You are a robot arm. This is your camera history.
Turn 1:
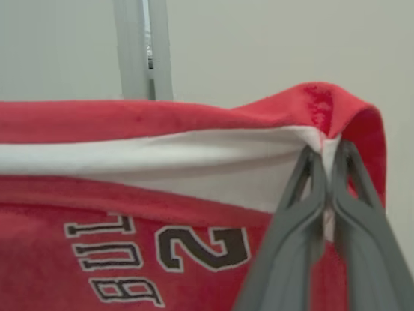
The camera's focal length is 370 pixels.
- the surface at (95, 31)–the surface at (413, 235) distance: 56 centimeters
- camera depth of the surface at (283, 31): 52 centimeters
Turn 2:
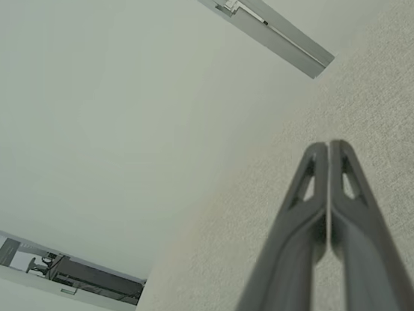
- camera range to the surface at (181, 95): 91 centimeters
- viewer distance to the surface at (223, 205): 52 centimeters
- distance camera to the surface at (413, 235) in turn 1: 50 centimeters
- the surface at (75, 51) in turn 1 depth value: 63 centimeters
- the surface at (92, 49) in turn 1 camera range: 62 centimeters
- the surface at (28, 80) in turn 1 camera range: 67 centimeters
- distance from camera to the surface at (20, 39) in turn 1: 66 centimeters
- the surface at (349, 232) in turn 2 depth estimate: 7 centimeters
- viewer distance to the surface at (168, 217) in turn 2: 122 centimeters
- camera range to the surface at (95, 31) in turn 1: 61 centimeters
